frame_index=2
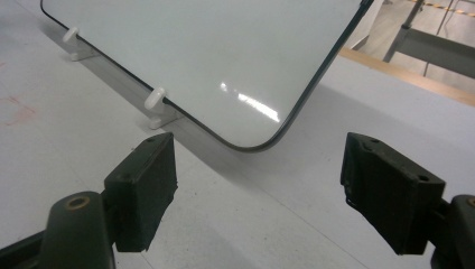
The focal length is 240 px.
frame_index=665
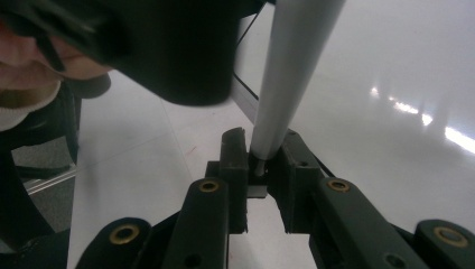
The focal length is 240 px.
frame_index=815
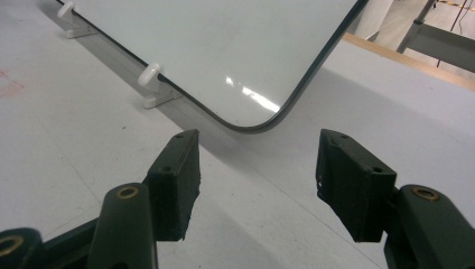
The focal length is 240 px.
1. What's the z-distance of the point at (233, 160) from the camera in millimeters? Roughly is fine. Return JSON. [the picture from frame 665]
{"answer_mm": 81}
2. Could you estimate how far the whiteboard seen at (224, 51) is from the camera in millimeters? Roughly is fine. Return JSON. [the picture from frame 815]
{"answer_mm": 184}
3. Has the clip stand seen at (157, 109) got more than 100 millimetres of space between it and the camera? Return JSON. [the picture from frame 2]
{"answer": true}
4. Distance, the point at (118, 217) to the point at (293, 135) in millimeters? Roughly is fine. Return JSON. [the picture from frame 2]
{"answer_mm": 200}
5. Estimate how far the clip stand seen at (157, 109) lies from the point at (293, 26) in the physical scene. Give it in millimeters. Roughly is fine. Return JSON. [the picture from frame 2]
{"answer_mm": 133}
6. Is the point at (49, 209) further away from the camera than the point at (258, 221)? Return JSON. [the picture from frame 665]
{"answer": true}
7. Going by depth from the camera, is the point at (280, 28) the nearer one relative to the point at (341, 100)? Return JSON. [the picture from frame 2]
{"answer": true}
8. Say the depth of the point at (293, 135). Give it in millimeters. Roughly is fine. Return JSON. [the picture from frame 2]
{"answer_mm": 245}
